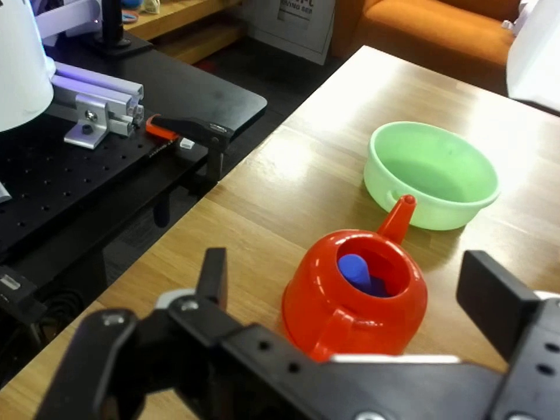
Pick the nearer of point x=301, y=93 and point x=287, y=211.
point x=287, y=211
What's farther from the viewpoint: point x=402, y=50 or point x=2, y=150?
point x=402, y=50
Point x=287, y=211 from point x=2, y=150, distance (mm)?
300 mm
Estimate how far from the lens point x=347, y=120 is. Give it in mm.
647 mm
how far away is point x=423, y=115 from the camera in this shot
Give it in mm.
704 mm
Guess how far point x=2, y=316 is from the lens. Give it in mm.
314 mm
